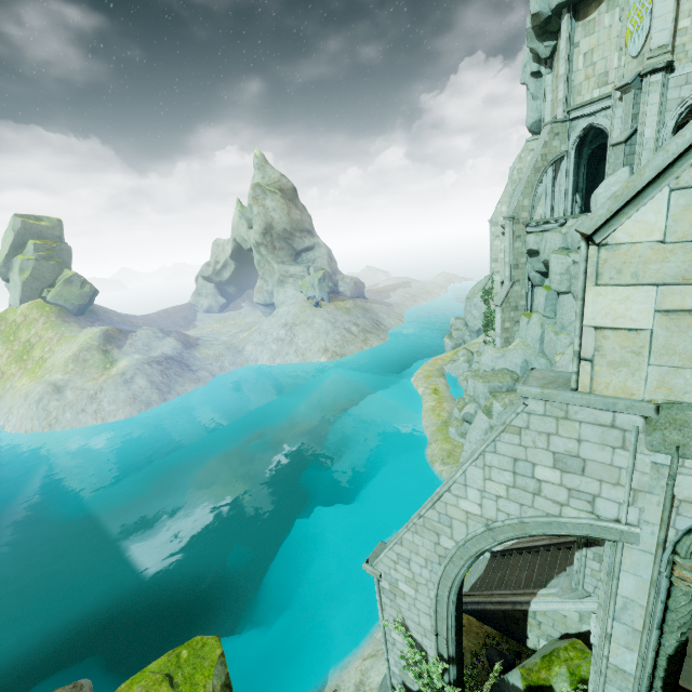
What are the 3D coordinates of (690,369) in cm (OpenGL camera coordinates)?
(418, -28, -420)

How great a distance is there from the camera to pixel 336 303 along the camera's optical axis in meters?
57.7

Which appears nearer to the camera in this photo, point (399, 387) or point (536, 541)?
point (536, 541)

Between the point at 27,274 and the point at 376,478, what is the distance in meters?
64.0

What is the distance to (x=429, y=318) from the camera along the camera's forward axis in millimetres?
69812

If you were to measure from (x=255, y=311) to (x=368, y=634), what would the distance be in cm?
6528

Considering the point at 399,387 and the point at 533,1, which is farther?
the point at 399,387

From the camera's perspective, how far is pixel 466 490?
6.73 meters

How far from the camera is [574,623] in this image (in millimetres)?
10211

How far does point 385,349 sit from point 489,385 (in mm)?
28434

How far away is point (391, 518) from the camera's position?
2008cm

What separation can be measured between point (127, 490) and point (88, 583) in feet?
22.8

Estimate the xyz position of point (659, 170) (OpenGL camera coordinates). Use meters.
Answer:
(3.42, 1.92, -3.79)

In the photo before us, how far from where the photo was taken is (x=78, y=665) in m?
17.8

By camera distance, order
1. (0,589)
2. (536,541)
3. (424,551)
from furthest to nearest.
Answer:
(0,589), (536,541), (424,551)

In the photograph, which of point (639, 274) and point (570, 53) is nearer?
point (639, 274)

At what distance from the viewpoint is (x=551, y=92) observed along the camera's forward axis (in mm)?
26734

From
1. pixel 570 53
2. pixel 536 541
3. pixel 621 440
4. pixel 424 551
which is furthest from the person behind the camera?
pixel 570 53

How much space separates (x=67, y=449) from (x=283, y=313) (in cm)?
3159

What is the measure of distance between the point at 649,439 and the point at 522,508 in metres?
2.37

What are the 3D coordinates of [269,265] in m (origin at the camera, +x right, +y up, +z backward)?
(-13.90, 14.69, -63.09)

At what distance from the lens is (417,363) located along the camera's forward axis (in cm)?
4347

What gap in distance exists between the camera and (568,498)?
5.55 m
